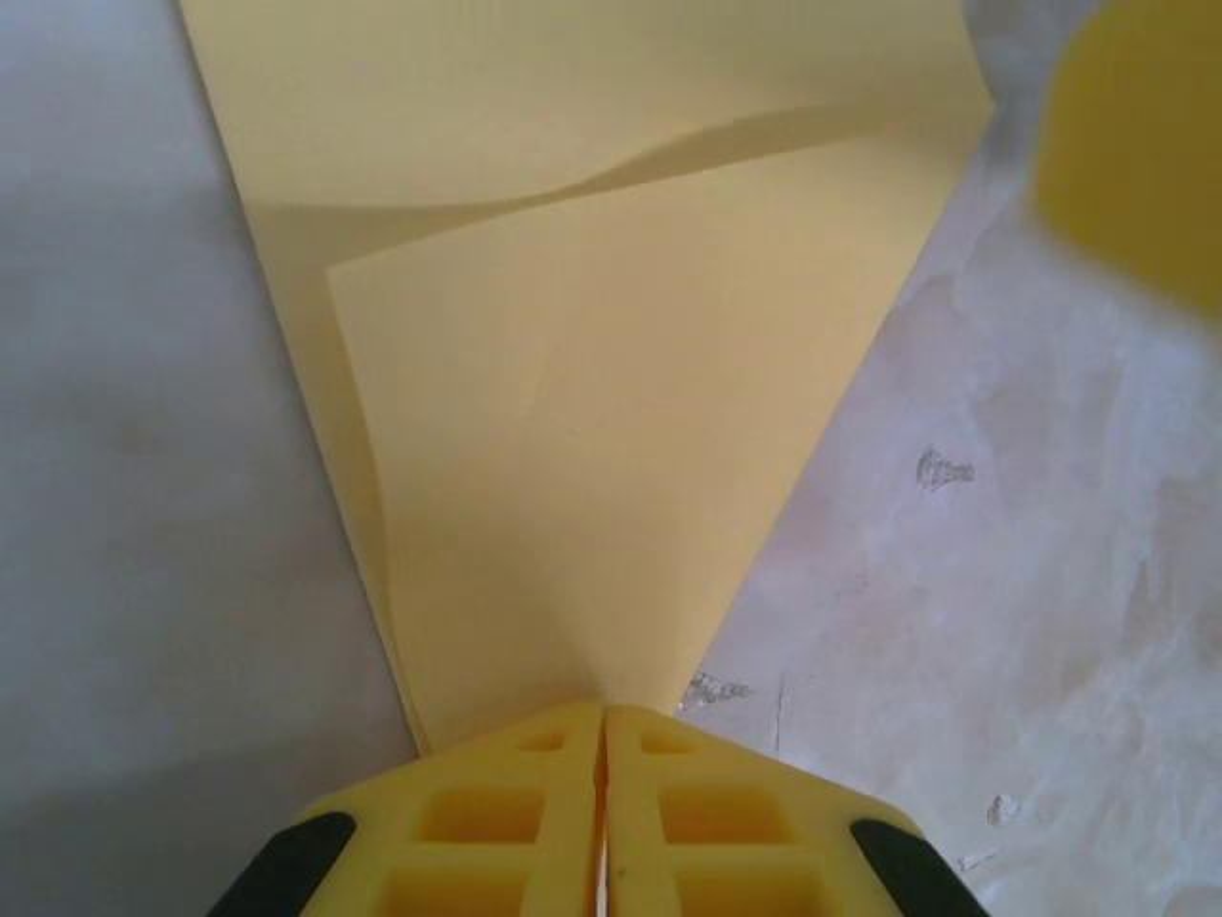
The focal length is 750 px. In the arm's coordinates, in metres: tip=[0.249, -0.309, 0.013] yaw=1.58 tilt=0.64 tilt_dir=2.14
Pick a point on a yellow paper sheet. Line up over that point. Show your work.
Yellow paper sheet: at (579, 405)
Going straight down, the gripper lands at: (600, 735)
Offset right in the picture ≈ -0.004 m
Offset up in the picture ≈ 0.042 m
Picture right, in the arm's axes = (cos(yaw), sin(yaw)) = (cos(1.58), sin(1.58)) = (-0.009, 1.000)
Picture up, in the arm's axes = (-sin(yaw), cos(yaw)) = (-1.000, -0.009)
Move = offset right × picture right + offset up × picture up = -0.004 × (-0.009, 1.000) + 0.042 × (-1.000, -0.009) = (-0.042, -0.004) m
New position = tip + move = (0.249, -0.309) + (-0.042, -0.004) = (0.207, -0.313) m
Length of the move = √((-0.042)² + (-0.004)²) = 0.042 m
Lined up before moving (within 0.02 m)? 0.042 ≥ 0.02, so no
